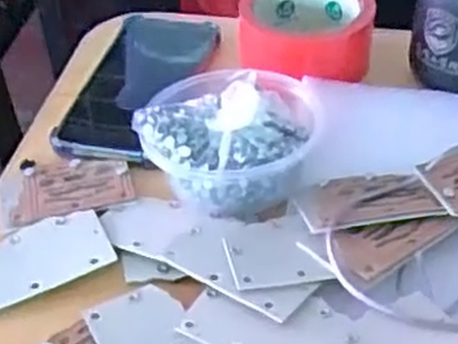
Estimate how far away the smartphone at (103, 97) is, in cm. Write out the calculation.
Edges: (180, 18), (89, 158)
Real size parallel to the image plane ~ 12.3 cm
Size in pixels = sqrt((180 - 89)**2 + (158 - 18)**2) = 167 px
Focal length ~ 770 px
Distance = focal length * real size / size in pixels = 770 * 12.3 / 167 = 56.7 cm
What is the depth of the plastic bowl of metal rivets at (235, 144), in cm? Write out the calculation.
Edges: (132, 127), (316, 127)
Real size parallel to the image plane ~ 11.3 cm
Size in pixels = 316 - 132 = 184 px
Distance = focal length * real size / size in pixels = 770 * 11.3 / 184 = 47.3 cm
